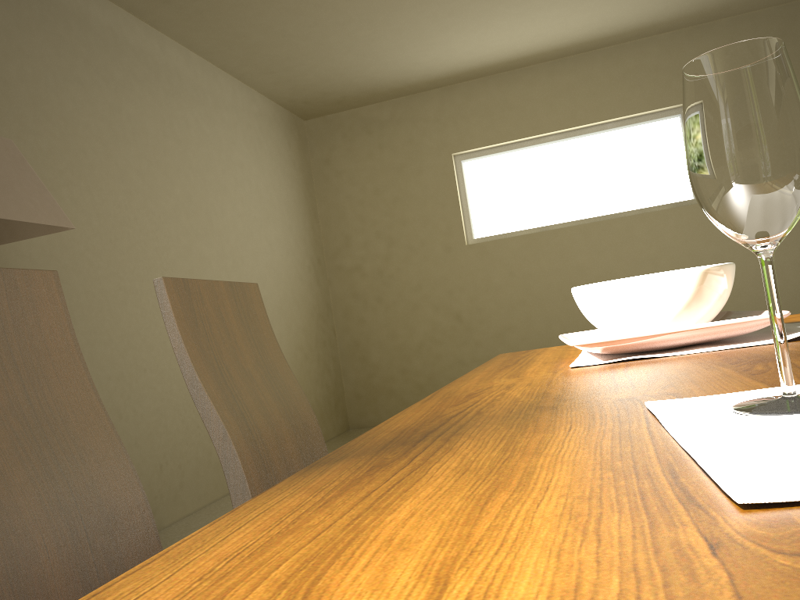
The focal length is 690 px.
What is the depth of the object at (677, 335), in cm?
103.7
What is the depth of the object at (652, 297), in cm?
103.8
